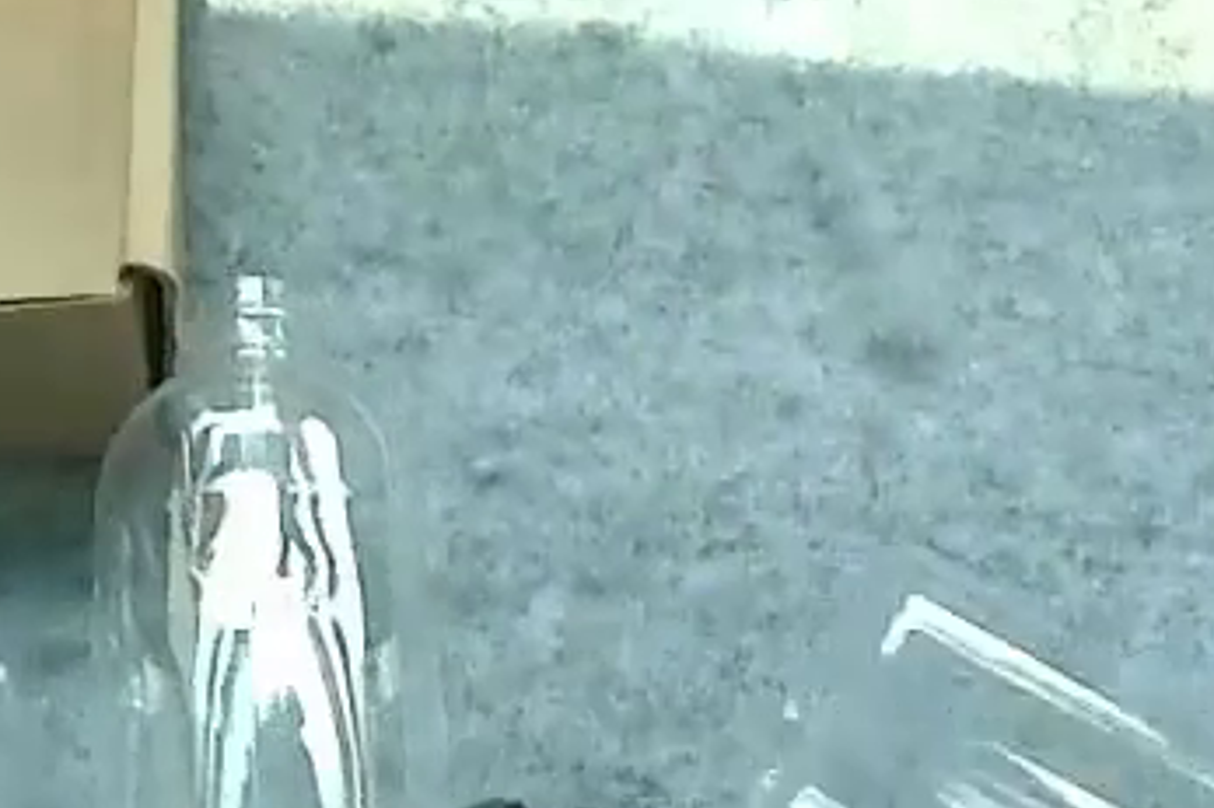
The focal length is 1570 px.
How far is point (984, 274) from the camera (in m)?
0.274
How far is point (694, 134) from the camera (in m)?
0.280
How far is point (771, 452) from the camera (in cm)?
24.9
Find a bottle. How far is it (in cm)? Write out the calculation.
Location: (253, 582)
Endpoints: (100, 656), (429, 661)
Size in pixels = √((429 − 100)² + (661 − 656)²) = 329 px
Real size ≈ 4.4 cm
Distance = focal length × real size / size in pixels = 1570 × 4.4 / 329 = 21.0 cm
